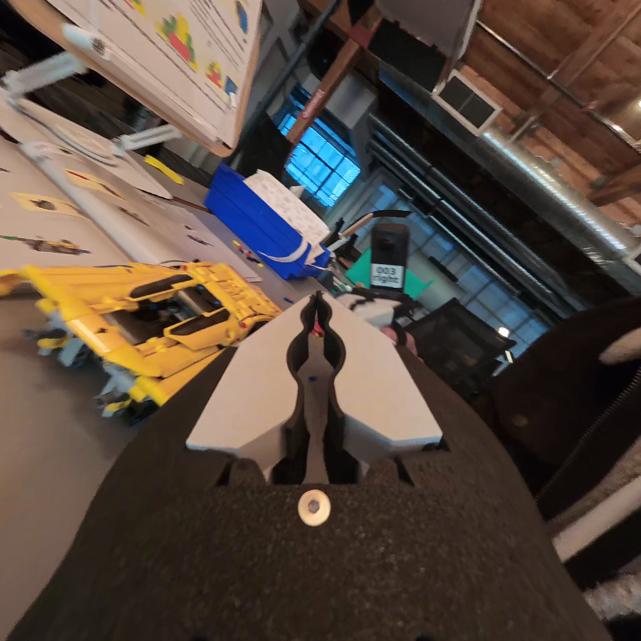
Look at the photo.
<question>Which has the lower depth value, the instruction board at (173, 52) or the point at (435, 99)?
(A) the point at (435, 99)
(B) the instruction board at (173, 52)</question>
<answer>(B)</answer>
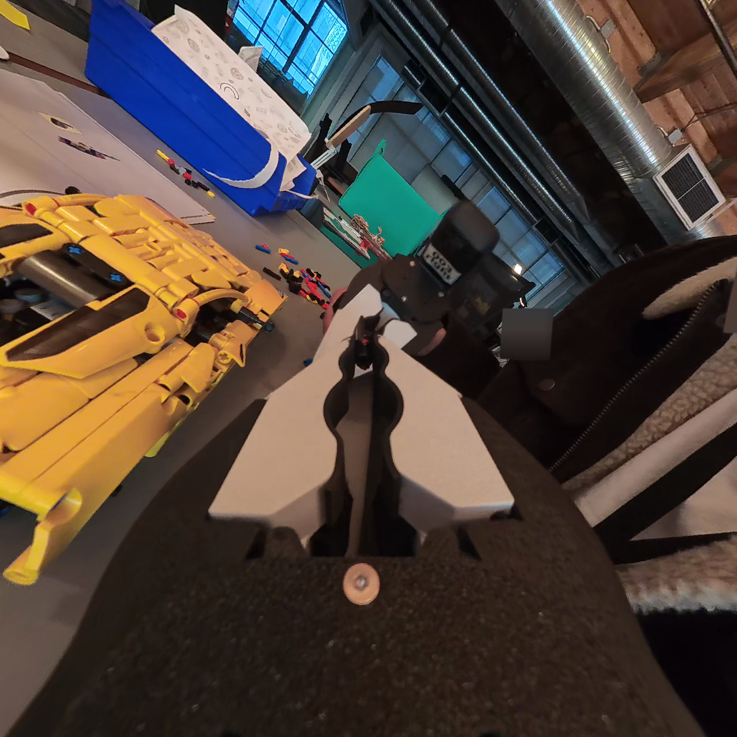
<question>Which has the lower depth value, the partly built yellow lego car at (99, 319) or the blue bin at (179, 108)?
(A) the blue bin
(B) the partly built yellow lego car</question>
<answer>(B)</answer>
